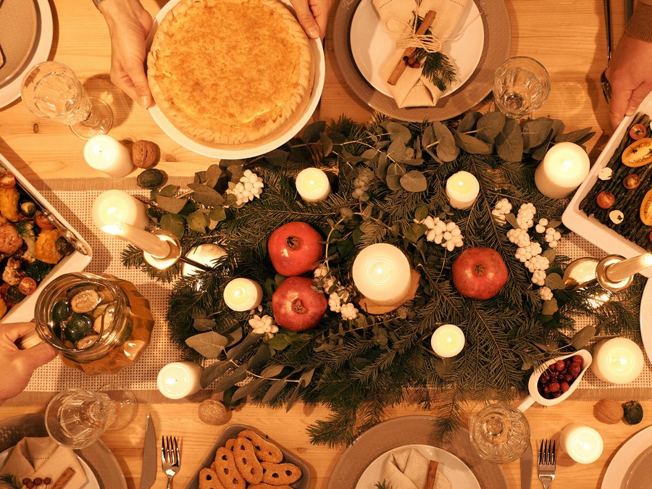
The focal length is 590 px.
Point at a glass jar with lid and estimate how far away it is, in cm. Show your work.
Location: (93, 321)
Edges: (35, 308), (150, 335)
Size in the image = √((150 − 35)² + (335 − 308)²) = 118 px
Physical size ≈ 16.0 cm
Distance from the camera = focal length × physical size / size in the image = 590 × 16.0 / 118 = 80.0 cm
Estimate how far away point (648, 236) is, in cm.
85.0
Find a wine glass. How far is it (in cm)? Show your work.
Location: (64, 100)
Edges: (26, 74), (109, 130)
Size in the image = √((109 − 26)² + (130 − 74)²) = 100 px
Physical size ≈ 15.1 cm
Distance from the camera = focal length × physical size / size in the image = 590 × 15.1 / 100 = 89.1 cm
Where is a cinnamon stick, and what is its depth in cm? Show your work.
Location: (411, 51)
Edges: (390, 83), (434, 11)
Size in the image = √((434 − 390)² + (83 − 11)²) = 84 px
Physical size ≈ 12.7 cm
Distance from the camera = focal length × physical size / size in the image = 590 × 12.7 / 84 = 89.2 cm
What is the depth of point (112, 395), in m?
0.882
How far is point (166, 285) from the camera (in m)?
0.901
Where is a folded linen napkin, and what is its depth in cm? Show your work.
Location: (409, 471)
Edges: (383, 464), (449, 481)
Size in the image = √((449 − 383)² + (481 − 464)²) = 68 px
Physical size ≈ 9.9 cm
Distance from the camera = focal length × physical size / size in the image = 590 × 9.9 / 68 = 85.9 cm
